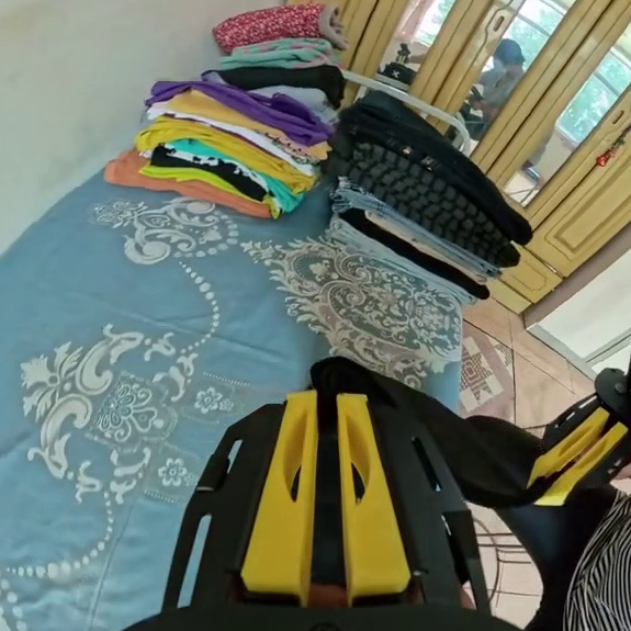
point (135, 340) distance to camera (mm) = 543
depth reading for point (249, 389) (mm) = 542
sensor-to-point (143, 168) distance (mm) = 761
point (520, 558) or point (548, 199) farther away = point (548, 199)
measured depth of point (404, 334) (mm) = 716
point (520, 558) ↔ point (143, 168) distance (mm) = 2255
point (271, 199) range from camera (mm) = 795
